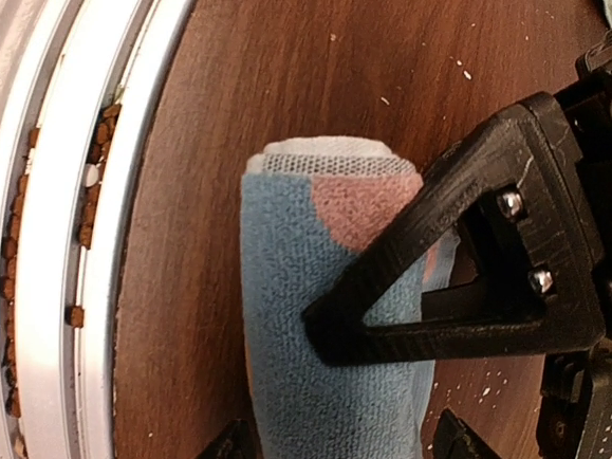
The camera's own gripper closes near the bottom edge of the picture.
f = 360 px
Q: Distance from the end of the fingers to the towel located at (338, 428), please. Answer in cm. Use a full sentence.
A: From the end effector fingertips to the towel located at (338, 428) it is 0.4 centimeters.
